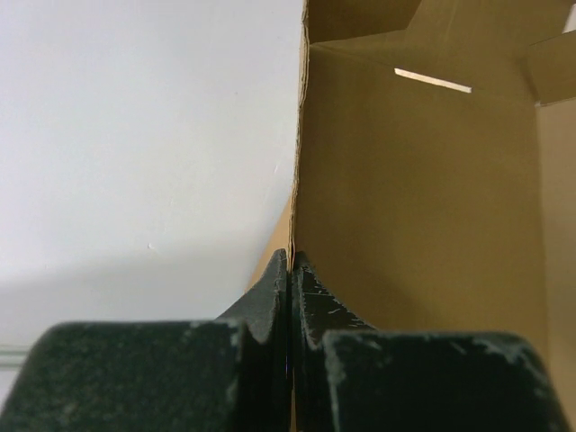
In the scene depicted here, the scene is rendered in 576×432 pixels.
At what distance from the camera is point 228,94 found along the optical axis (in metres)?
0.495

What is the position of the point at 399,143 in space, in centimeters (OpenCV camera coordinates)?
(6.7, -4.6, 21.9)

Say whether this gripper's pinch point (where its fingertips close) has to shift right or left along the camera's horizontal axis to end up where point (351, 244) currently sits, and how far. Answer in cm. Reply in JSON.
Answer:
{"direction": "right", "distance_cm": 3.3}

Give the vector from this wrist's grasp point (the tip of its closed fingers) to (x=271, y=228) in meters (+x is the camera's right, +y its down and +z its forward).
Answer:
(-0.040, 0.002, 0.493)

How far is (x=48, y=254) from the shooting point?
554 millimetres

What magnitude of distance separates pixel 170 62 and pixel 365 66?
1.092ft

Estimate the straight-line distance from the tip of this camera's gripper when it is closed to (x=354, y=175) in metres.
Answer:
0.082

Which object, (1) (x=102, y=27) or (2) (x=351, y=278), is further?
(1) (x=102, y=27)

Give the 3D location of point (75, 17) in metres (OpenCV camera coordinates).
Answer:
(-0.253, -0.232, 0.404)

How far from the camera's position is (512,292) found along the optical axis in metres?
0.230

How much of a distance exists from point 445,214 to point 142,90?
1.370ft

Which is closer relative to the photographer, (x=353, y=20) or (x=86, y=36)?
(x=353, y=20)

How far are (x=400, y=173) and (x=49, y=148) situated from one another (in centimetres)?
47.4

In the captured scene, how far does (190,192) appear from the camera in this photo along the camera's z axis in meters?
0.562

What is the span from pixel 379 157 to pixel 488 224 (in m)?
0.088

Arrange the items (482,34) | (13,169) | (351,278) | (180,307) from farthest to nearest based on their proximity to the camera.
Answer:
(180,307) > (13,169) > (482,34) > (351,278)

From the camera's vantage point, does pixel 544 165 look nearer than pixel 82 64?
Yes

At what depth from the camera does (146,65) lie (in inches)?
17.71

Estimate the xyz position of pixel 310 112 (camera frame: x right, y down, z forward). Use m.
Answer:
(0.010, -0.059, 0.201)

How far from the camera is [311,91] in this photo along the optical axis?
0.664ft

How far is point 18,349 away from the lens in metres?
0.632

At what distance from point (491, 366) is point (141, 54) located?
0.510 meters

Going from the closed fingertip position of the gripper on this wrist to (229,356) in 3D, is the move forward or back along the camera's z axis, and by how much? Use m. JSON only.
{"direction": "back", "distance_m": 0.115}

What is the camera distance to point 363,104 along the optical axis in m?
0.215

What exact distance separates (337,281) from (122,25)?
41.9cm

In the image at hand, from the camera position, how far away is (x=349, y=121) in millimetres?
211

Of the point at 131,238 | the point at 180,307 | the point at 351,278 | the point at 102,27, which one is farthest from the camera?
the point at 180,307
